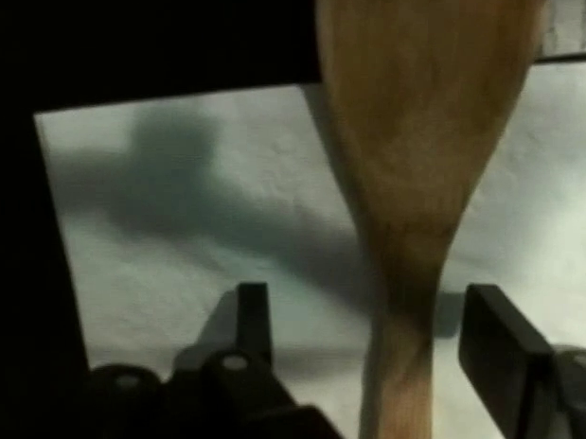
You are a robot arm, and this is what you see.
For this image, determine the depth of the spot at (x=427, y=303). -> 17.2 centimetres.
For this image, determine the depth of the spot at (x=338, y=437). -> 9.6 centimetres.
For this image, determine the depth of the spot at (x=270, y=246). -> 17.0 centimetres.
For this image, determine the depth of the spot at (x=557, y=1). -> 16.2 centimetres.
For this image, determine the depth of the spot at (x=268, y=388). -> 11.5 centimetres.
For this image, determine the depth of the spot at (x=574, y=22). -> 16.4 centimetres.
